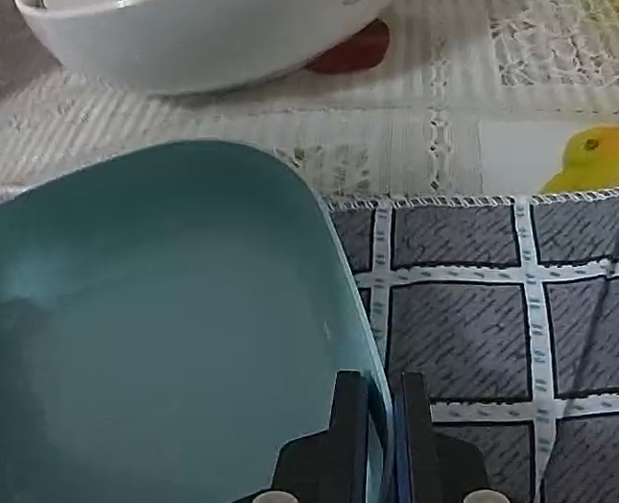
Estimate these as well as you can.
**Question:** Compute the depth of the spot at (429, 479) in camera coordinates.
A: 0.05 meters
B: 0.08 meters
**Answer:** B

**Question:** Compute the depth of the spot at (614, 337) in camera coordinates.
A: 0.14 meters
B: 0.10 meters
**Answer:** A

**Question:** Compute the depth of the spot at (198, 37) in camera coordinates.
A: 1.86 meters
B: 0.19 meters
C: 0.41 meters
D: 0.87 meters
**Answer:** B

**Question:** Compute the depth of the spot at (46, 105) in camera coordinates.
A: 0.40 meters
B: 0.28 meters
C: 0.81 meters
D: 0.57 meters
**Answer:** B

